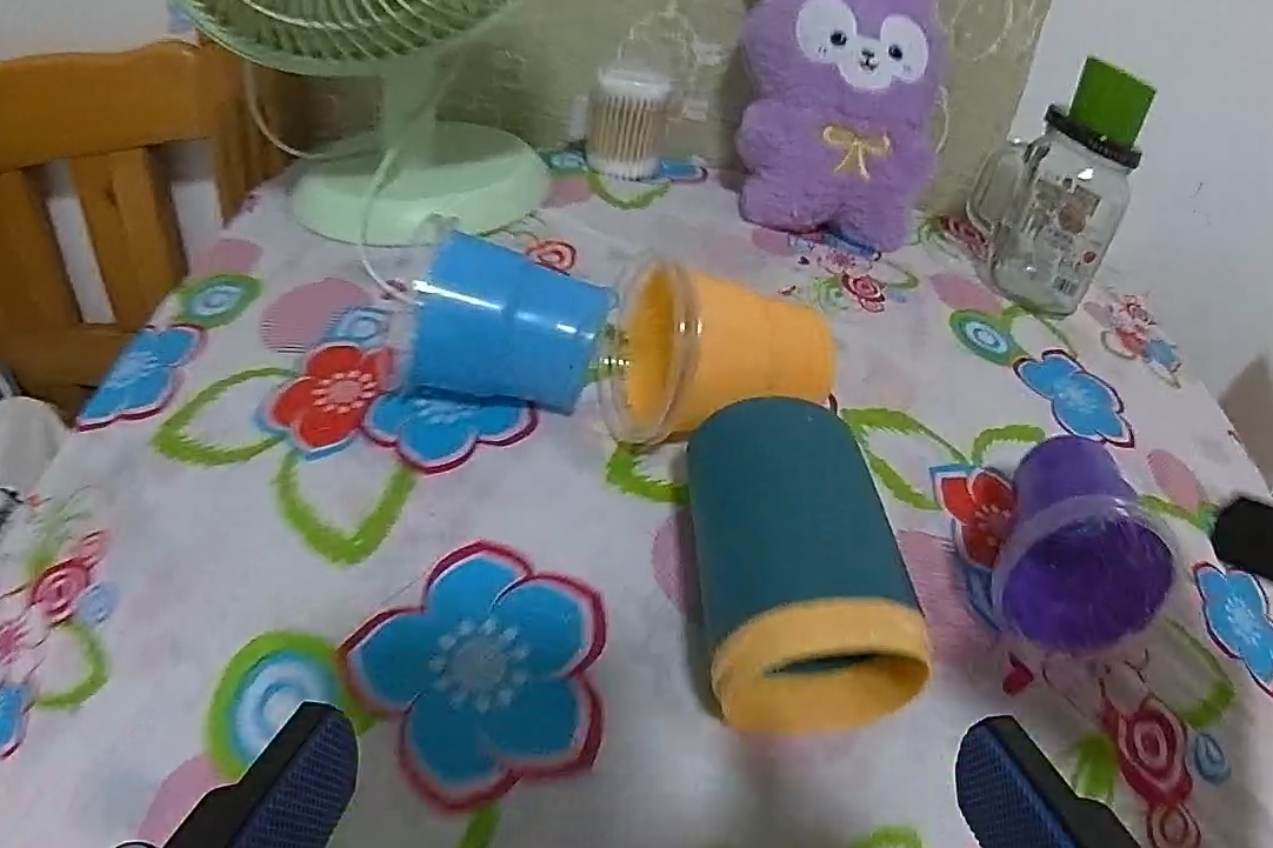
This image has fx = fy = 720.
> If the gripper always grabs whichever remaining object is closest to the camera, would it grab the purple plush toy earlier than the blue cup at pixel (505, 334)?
no
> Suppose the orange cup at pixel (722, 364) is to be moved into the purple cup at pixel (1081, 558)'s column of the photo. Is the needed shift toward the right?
yes
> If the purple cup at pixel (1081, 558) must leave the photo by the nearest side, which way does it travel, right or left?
right
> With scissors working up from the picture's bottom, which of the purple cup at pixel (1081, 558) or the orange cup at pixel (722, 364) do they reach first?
the purple cup
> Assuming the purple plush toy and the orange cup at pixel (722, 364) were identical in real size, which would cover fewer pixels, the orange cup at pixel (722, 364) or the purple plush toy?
the purple plush toy
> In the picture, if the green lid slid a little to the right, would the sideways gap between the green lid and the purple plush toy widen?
yes
